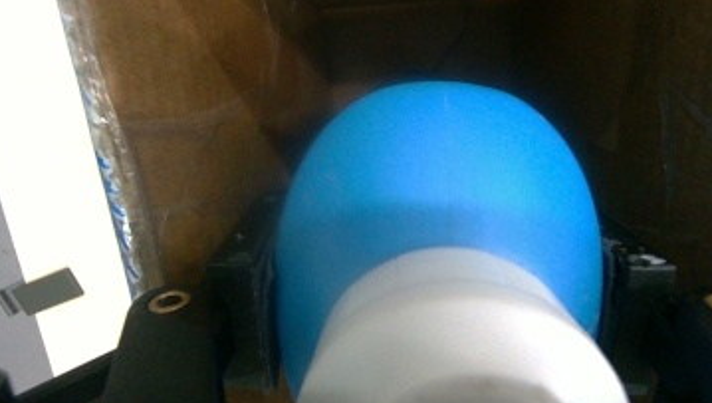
The surface at 175,217 — depth? A rough figure will do. Don't use digits.
Answer:
Three inches
Estimate how far from the lens the surface at 223,231 is. A rough figure will do. Don't use digits.
Answer:
Three inches
does the surface at 173,147 exceed 1 inch in distance from the camera
Answer:
Yes
